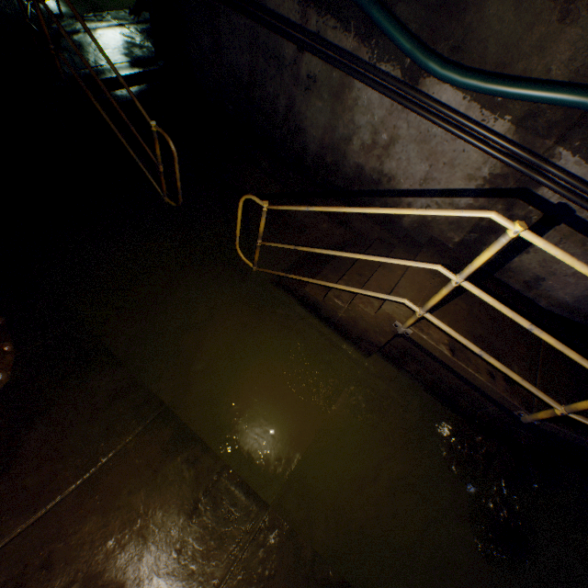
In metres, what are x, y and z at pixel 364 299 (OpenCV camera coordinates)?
(0.71, 0.05, 2.96)

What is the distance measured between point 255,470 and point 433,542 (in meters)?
1.73

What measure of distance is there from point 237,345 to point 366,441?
167 cm

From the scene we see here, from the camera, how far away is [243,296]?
363cm

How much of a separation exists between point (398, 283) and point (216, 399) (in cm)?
215

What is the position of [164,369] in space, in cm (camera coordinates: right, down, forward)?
(-130, 76, 296)

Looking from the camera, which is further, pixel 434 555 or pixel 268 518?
pixel 434 555

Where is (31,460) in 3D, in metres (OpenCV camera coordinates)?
(-1.92, 1.22, 2.16)

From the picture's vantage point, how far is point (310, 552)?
2.33 meters

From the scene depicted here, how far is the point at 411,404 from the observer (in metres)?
3.27

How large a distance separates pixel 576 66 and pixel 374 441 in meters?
3.47

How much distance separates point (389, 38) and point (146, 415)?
3893 mm

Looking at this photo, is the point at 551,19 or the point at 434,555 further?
the point at 434,555

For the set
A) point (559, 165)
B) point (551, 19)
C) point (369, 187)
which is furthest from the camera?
point (369, 187)

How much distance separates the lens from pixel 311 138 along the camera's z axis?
369cm

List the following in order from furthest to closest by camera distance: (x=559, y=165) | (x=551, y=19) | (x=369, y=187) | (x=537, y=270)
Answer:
(x=369, y=187), (x=537, y=270), (x=559, y=165), (x=551, y=19)

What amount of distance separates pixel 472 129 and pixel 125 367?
3.83 m

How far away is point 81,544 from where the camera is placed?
6.43 ft

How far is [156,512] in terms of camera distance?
2.22 meters

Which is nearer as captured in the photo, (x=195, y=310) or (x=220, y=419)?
(x=220, y=419)

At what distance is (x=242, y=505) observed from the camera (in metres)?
2.39

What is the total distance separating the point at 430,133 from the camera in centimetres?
288

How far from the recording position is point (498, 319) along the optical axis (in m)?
2.98
